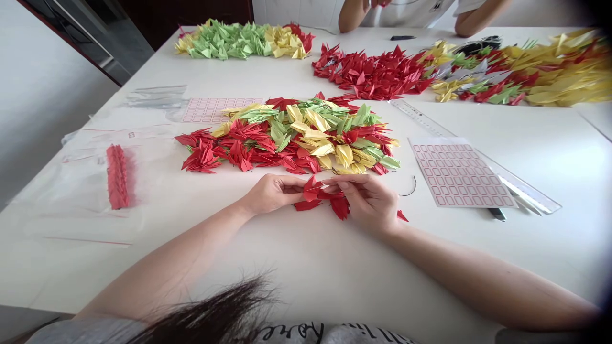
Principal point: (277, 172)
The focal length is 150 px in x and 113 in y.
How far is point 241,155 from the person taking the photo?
29.7cm

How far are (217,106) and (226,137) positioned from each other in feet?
0.542

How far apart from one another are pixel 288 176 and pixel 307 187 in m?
0.039

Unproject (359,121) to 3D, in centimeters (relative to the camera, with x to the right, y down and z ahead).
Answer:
(16.5, -13.7, 30.5)

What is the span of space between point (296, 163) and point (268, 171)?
0.063 metres

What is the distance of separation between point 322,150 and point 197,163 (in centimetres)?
24.6

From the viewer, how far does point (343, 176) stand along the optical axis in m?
0.204

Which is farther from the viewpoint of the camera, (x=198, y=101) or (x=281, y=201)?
(x=198, y=101)

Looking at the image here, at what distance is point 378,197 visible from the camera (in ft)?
0.636

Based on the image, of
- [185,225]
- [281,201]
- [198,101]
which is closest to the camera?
[281,201]

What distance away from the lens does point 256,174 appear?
312 mm

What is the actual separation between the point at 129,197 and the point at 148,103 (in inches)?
13.27

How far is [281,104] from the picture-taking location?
1.161ft

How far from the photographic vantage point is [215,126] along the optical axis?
0.367 meters

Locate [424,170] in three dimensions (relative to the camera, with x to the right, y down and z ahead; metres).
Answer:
(0.298, -0.007, 0.305)

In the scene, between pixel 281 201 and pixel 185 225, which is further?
pixel 185 225

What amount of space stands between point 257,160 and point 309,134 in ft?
0.401

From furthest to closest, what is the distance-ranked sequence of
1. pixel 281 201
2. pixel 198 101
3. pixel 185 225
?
1. pixel 198 101
2. pixel 185 225
3. pixel 281 201

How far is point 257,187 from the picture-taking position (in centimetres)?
23.7

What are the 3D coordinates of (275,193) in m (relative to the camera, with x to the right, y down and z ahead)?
(-0.003, 0.042, 0.229)

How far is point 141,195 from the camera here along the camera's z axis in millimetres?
296

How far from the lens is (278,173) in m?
0.312
